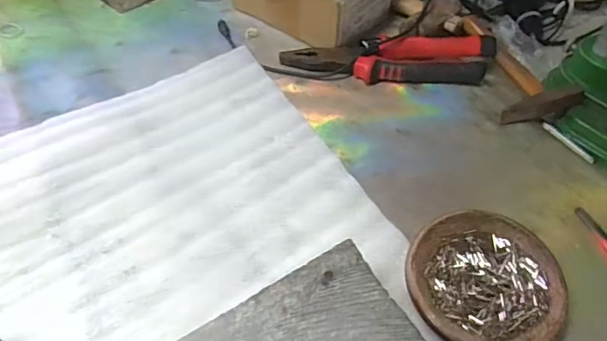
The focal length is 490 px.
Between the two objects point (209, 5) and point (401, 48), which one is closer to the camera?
point (401, 48)

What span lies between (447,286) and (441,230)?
46 millimetres

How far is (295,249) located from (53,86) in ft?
0.997

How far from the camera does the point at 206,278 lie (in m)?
0.355

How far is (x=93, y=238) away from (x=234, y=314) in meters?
0.157

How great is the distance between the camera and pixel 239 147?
438 mm

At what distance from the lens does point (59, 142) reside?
16.78 inches

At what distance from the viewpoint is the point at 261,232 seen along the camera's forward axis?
0.380 meters

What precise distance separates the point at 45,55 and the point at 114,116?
142 millimetres

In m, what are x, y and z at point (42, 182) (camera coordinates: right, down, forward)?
(-0.202, 0.009, 0.401)

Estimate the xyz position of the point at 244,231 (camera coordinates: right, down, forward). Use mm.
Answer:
(-44, 46, 380)

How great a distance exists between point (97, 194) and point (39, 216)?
4.2cm

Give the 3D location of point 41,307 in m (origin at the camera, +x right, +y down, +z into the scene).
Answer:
(-0.173, 0.091, 0.342)

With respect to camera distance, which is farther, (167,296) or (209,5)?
(209,5)

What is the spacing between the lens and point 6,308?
1.118ft

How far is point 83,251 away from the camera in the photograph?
1.217 feet

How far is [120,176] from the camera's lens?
0.412m

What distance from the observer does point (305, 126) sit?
0.462 meters

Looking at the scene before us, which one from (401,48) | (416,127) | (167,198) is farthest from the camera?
(401,48)

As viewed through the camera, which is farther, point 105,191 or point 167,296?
point 105,191

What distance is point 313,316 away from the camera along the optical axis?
0.914ft

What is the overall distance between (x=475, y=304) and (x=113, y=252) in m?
0.261

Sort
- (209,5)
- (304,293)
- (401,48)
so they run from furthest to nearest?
(209,5) > (401,48) > (304,293)
